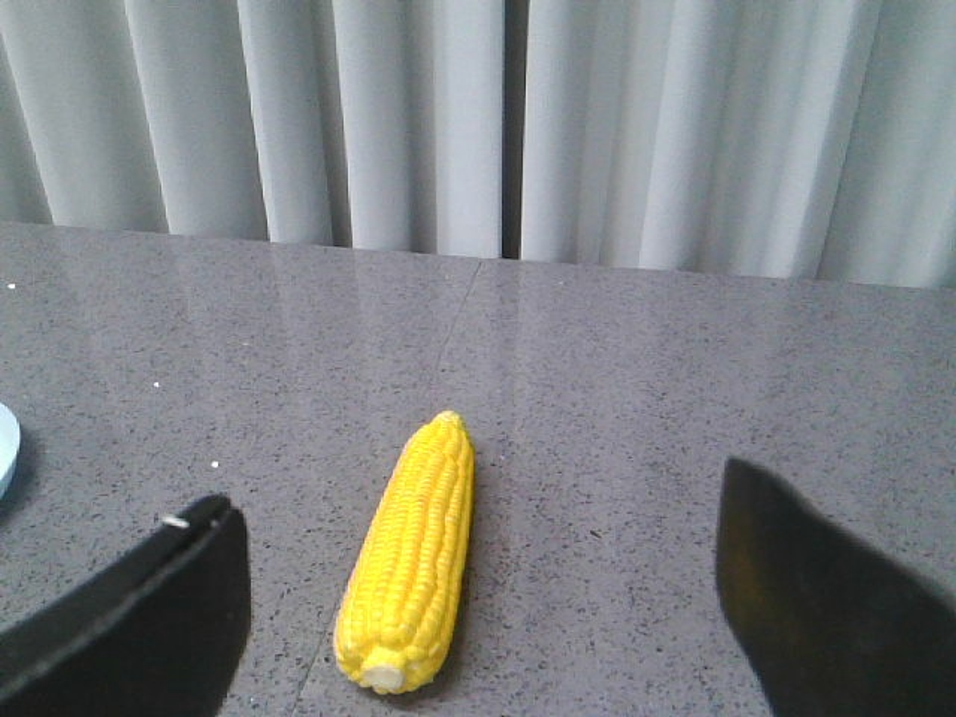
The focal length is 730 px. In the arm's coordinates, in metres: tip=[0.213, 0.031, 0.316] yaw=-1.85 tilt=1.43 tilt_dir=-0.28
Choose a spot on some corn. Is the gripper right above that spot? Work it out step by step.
Corn: at (411, 554)
Spot straight below the gripper: below the picture
Error right in the picture ≈ -0.038 m
Error up in the picture ≈ 0.154 m
Picture right, in the arm's axes = (cos(yaw), sin(yaw)) = (cos(-1.85), sin(-1.85)) = (-0.276, -0.961)
Picture up, in the arm's axes = (-sin(yaw), cos(yaw)) = (0.961, -0.276)
Move = error right × picture right + error up × picture up = -0.038 × (-0.276, -0.961) + 0.154 × (0.961, -0.276) = (0.158, -0.006) m
New position = tip + move = (0.213, 0.031) + (0.158, -0.006) = (0.371, 0.025) m
Length of the move = √(0.158² + (-0.006)²) = 0.158 m
Lined up (within 0.02 m)? 0.158 ≥ 0.02, so no
